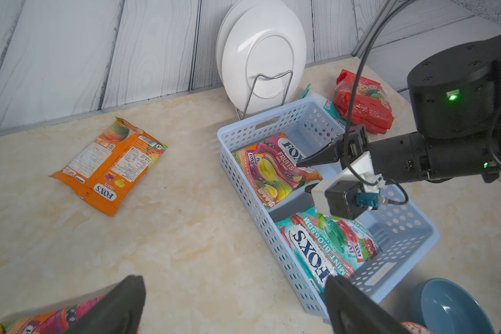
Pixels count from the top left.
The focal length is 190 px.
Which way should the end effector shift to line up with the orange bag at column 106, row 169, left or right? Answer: Left
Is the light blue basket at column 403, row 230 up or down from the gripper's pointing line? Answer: Down
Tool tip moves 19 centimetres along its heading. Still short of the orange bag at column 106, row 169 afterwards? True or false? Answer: True
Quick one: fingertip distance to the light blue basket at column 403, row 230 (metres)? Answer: 0.423 metres
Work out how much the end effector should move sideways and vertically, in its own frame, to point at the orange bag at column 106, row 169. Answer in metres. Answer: 0.226 metres left / 0.077 metres down
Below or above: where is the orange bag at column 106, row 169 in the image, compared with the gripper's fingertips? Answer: Above
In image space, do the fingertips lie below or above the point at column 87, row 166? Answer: Below
